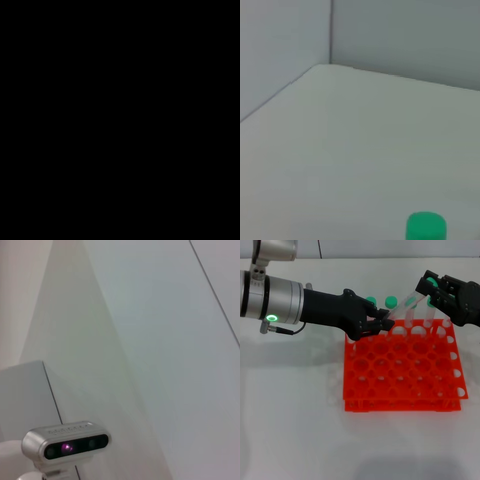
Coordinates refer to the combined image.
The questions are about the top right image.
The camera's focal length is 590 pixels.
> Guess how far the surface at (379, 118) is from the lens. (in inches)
Somewhere near 26.4 inches.
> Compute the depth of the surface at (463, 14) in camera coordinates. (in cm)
Close to 74.9 centimeters.
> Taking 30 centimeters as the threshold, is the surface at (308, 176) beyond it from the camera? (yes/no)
Yes.
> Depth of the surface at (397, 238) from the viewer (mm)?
Somewhere near 475 millimeters.
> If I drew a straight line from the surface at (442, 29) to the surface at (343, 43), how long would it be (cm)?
Best guess: 14.0 centimeters.
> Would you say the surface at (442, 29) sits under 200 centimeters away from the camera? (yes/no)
Yes.
